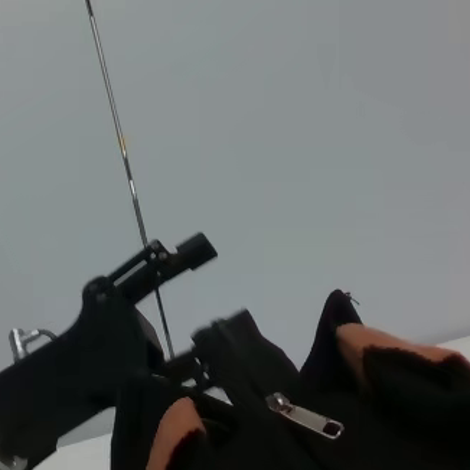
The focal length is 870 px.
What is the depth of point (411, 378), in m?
0.351
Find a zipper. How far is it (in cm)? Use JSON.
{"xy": [304, 415], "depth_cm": 35.1}
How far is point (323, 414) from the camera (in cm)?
35.5
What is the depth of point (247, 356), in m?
0.380
